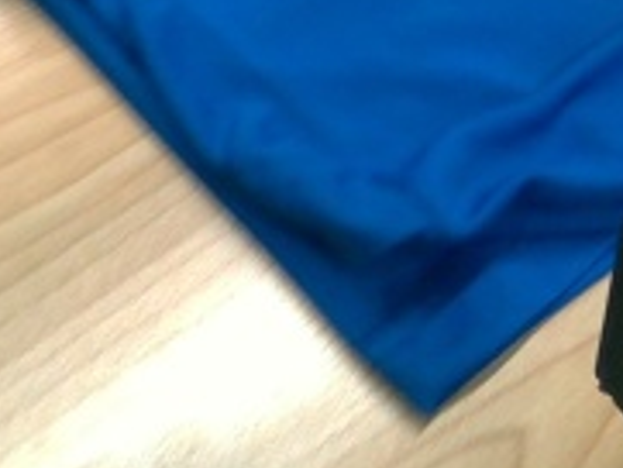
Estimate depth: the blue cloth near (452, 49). 20.1 centimetres
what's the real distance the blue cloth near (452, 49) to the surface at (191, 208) 8.5 centimetres
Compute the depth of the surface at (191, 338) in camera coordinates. 14.8 centimetres
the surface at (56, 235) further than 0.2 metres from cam no
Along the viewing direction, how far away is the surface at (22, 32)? 18.8 centimetres
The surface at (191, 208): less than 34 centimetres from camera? yes
